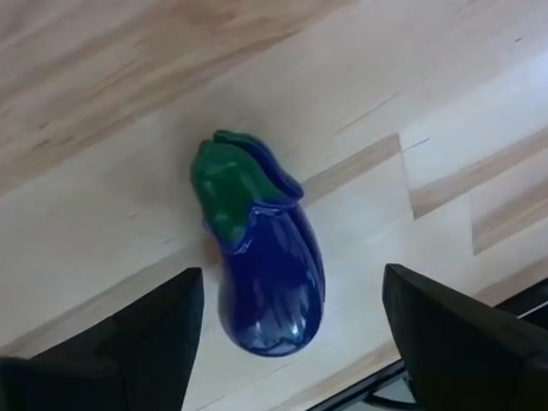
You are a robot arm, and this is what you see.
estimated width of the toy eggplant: 2.8 cm.
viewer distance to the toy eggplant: 10.6 cm.
